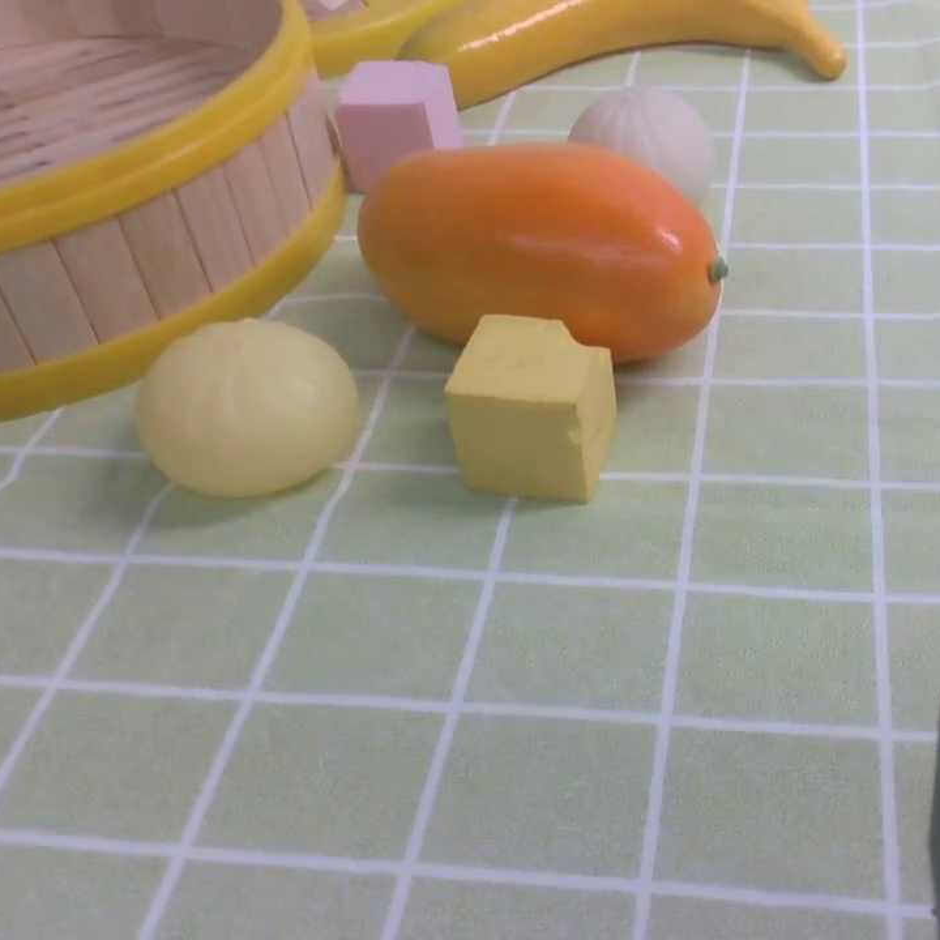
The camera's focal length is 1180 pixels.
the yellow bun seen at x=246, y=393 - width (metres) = 0.057
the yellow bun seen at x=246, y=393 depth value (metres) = 0.307
